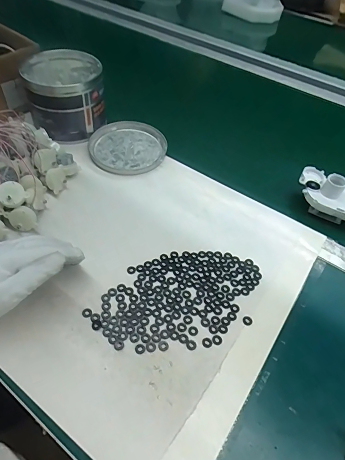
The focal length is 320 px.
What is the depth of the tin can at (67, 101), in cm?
57.4
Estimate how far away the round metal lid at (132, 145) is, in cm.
55.9
